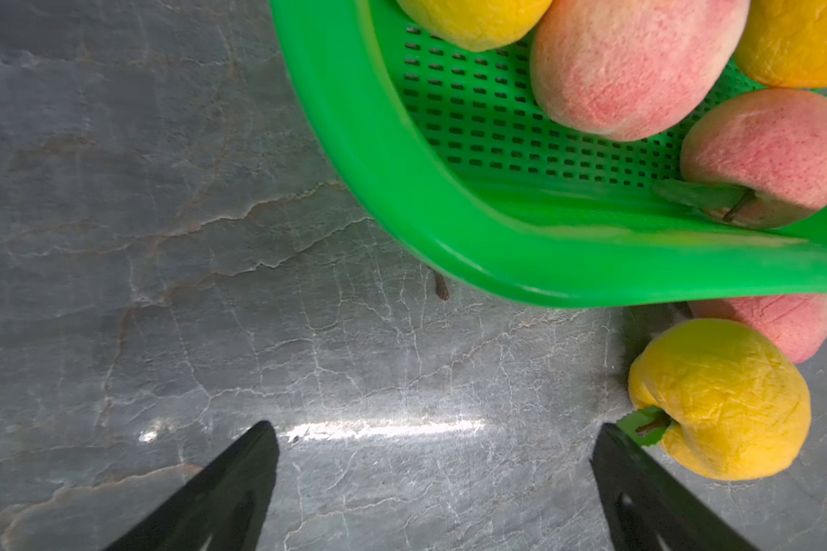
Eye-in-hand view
In an unaltered print of this photo, which half, right or left, should you tell a friend to check for the pink-red toy peach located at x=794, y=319?
1) left
2) right
2
Relative to the gripper in the camera image, which side does the pink-red toy peach occupy, left or right?
1) right
2) left
1
